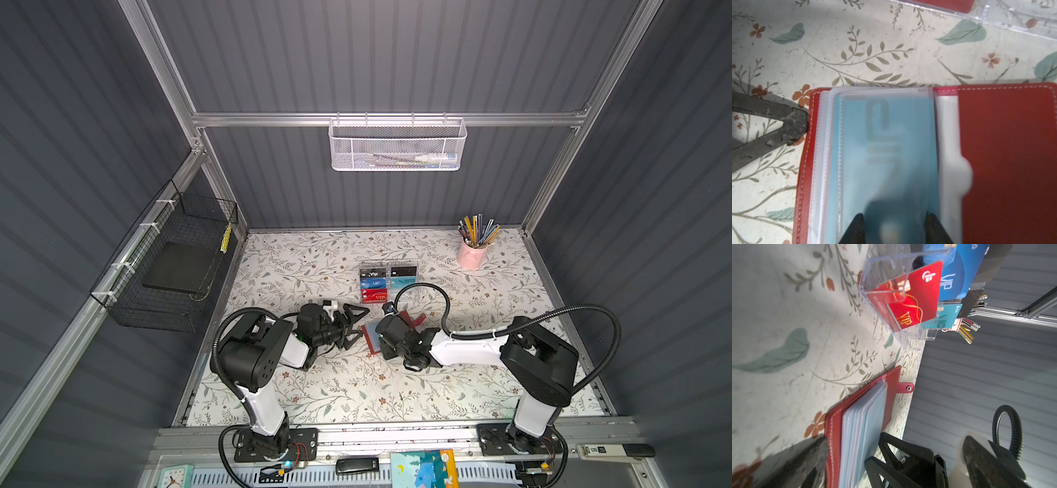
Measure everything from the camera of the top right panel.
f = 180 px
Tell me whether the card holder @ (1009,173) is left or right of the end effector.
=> To grasp the card holder @ (1009,173), the jaws have to slide right.
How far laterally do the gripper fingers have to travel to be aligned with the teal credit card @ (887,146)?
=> The lateral move that lines the hand up with the teal credit card @ (887,146) is 0.3 cm left.
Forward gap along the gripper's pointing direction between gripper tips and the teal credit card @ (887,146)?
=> Moving straight along its axis, the tool tip reaches the level of the teal credit card @ (887,146) after 1.9 cm.
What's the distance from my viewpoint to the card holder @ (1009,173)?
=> The card holder @ (1009,173) appears at a camera distance of 9.8 cm.
